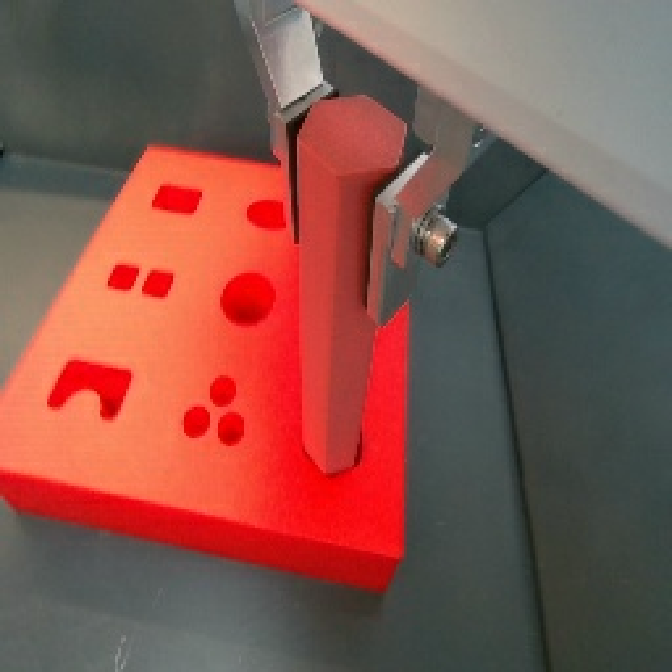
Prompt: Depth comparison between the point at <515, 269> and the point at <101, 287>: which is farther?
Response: The point at <515, 269>

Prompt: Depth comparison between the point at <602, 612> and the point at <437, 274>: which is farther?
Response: The point at <437, 274>

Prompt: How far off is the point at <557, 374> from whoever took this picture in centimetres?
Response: About 28.3 cm

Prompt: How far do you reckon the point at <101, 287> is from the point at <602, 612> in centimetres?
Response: About 32.9 cm

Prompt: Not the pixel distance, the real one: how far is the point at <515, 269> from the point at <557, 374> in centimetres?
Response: About 9.2 cm

